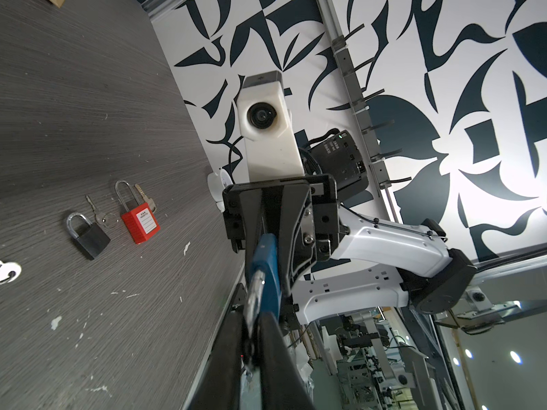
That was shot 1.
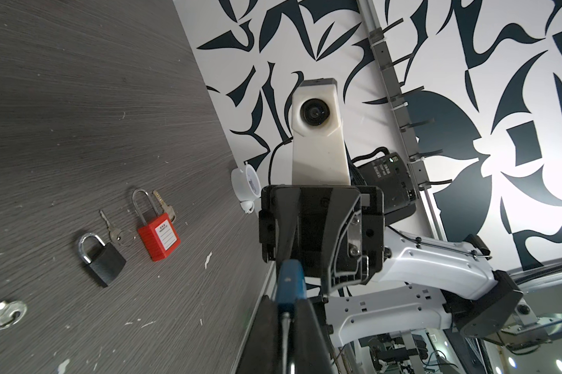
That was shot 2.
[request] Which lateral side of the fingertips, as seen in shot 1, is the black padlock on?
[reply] left
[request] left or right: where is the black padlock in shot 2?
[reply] left
